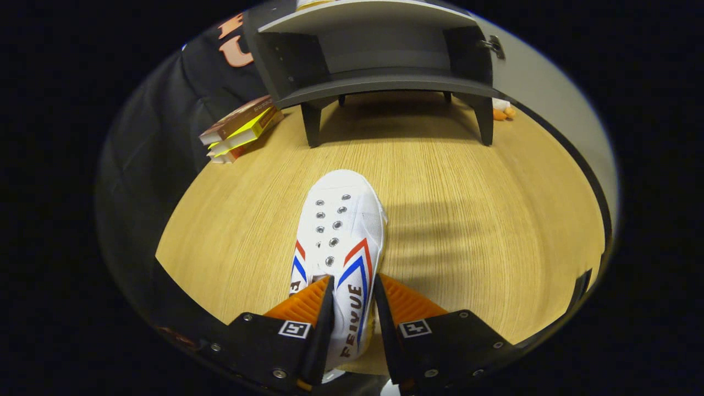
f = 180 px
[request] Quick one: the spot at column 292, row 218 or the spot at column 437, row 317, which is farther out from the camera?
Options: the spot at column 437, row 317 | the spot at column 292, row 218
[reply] the spot at column 292, row 218
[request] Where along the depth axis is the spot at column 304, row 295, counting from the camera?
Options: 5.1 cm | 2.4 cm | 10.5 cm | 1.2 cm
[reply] 10.5 cm
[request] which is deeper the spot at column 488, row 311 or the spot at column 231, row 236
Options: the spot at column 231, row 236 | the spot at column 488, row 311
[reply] the spot at column 231, row 236
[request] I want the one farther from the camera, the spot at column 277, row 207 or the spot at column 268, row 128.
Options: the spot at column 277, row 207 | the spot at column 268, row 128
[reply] the spot at column 268, row 128
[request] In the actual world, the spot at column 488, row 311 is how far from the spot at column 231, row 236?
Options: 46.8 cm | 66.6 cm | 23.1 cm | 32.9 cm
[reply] 32.9 cm
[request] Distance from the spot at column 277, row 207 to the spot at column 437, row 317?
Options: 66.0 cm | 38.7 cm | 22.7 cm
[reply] 22.7 cm
